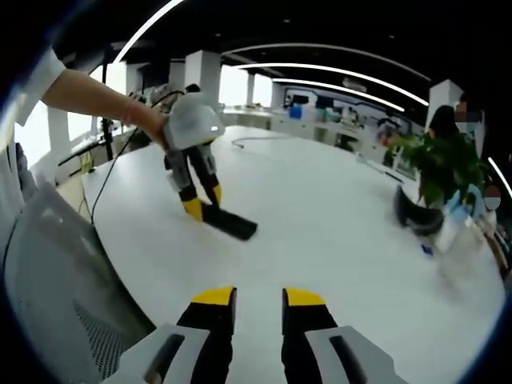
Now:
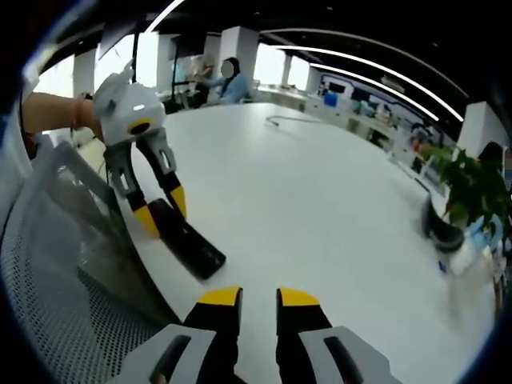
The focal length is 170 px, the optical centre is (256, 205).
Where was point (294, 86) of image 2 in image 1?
[259, 104]
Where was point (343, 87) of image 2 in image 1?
[307, 97]
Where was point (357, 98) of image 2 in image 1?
[321, 106]
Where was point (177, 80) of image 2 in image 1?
hidden
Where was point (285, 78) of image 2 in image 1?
[249, 97]
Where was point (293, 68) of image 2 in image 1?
[256, 86]
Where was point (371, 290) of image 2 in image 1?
[354, 286]
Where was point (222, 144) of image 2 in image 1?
hidden
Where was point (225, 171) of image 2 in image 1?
hidden
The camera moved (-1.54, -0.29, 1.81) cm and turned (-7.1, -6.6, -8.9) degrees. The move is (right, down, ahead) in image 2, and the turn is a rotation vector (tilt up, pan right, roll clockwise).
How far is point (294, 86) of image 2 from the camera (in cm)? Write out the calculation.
In image 1: (259, 104)
Lens distortion: too large to triangulate
Depth by eye ~ 417.1 cm
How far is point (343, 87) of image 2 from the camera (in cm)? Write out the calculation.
In image 1: (307, 97)
Lens distortion: too large to triangulate
Depth by eye ~ 368.8 cm
